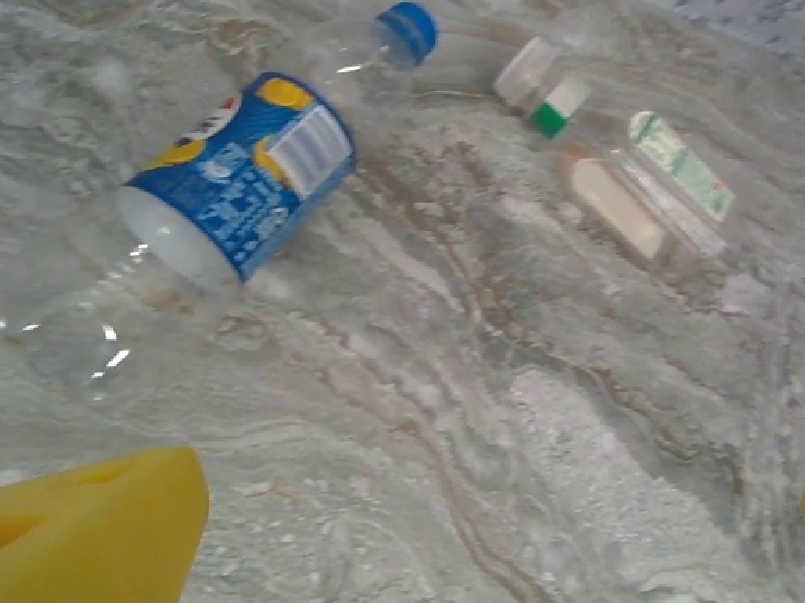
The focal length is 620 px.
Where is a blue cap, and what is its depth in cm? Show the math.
Pixel: (405, 17)
Edges: (394, 6), (433, 49)
Span in pixels = √((433 − 394)² + (49 − 6)²) = 58 px
Physical span ≈ 2.8 cm
Distance = focal length × physical span ÷ span in pixels = 620 × 2.8 ÷ 58 = 29.9 cm
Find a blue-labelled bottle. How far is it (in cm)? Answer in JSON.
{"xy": [83, 299], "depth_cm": 24.1}
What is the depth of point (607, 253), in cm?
37.9
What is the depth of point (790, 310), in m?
0.444
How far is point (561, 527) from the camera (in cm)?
30.3
